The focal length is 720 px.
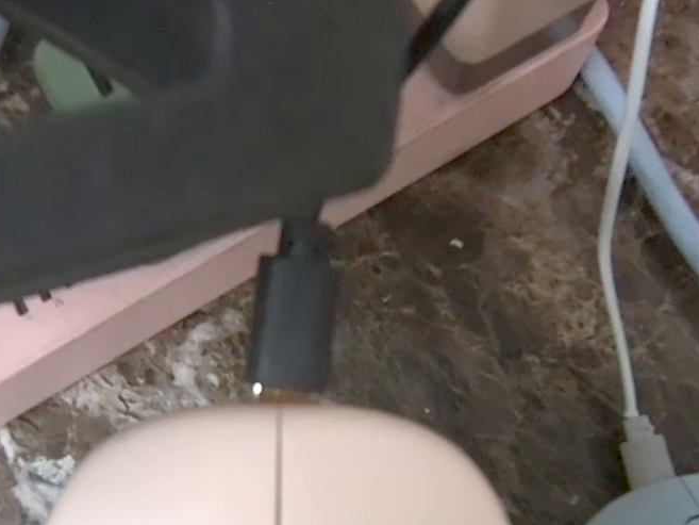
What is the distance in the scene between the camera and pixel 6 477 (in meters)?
0.175

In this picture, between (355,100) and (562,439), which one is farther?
(562,439)

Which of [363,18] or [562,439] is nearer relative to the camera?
[363,18]

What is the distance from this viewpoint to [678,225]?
200 millimetres

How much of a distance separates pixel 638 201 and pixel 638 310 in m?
0.030

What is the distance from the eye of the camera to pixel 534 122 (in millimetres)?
220

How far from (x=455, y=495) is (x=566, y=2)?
5.11 inches

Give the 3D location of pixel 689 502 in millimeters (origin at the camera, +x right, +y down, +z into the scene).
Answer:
(73, 50, 158)

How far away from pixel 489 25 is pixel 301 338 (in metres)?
0.105

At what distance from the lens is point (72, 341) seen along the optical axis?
16.3 centimetres

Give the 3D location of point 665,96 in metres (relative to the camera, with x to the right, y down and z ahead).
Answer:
(0.088, -0.041, 0.225)

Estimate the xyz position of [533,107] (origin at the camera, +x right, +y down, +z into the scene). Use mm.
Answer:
(49, -38, 215)

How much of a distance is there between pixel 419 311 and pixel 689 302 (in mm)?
70

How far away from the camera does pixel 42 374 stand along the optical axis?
0.169 m

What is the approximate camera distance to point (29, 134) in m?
0.049

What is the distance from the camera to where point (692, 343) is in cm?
19.5

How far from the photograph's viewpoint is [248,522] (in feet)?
0.228

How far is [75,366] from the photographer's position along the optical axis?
0.575 feet

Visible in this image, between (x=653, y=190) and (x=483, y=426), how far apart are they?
75 millimetres
